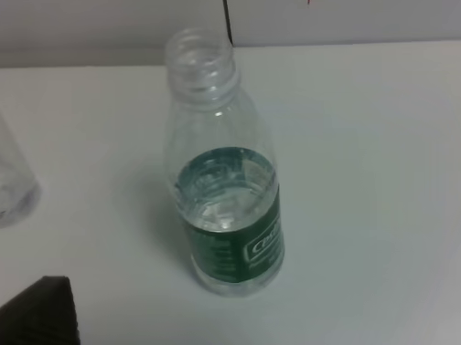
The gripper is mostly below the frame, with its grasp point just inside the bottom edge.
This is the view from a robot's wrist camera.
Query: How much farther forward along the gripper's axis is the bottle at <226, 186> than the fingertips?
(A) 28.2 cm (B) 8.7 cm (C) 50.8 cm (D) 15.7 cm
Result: D
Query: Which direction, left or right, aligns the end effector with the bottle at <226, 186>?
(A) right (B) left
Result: B
